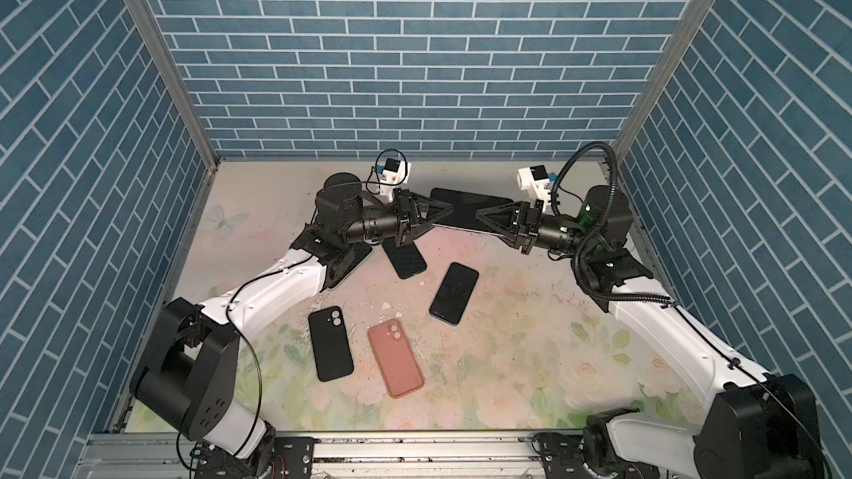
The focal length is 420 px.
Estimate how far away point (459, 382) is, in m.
0.845
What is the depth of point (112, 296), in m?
0.833
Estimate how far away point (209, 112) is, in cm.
114.0
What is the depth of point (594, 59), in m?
1.029
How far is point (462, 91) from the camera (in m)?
1.089
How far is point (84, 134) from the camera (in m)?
0.760
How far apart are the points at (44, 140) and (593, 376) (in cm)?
107.8
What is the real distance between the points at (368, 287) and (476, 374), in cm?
29.7
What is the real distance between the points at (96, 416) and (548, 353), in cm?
89.2
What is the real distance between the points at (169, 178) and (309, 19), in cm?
52.3
